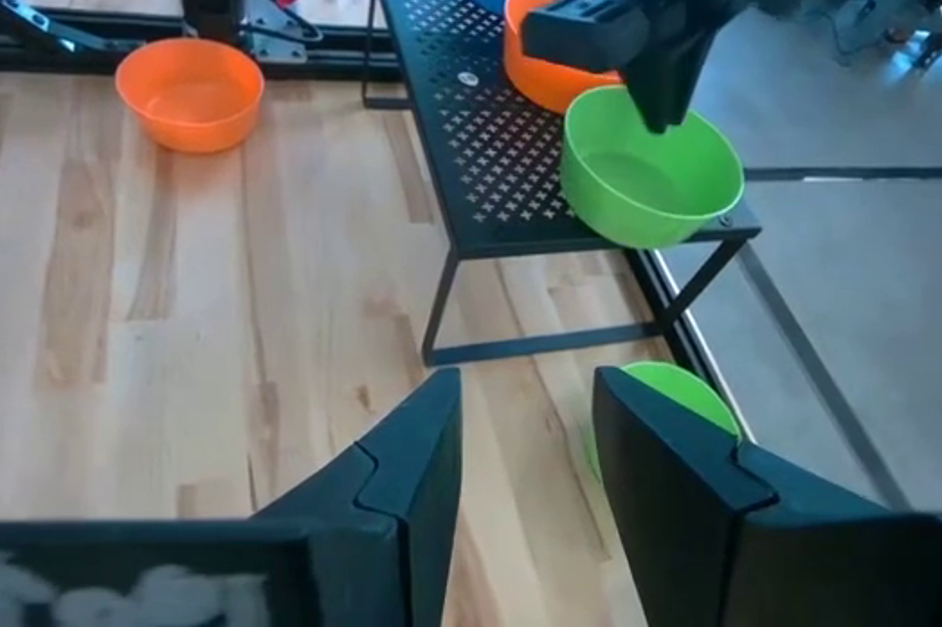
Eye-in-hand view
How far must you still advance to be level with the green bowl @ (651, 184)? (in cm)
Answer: 31.8 cm
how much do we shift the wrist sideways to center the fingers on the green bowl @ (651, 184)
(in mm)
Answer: Right: 105 mm
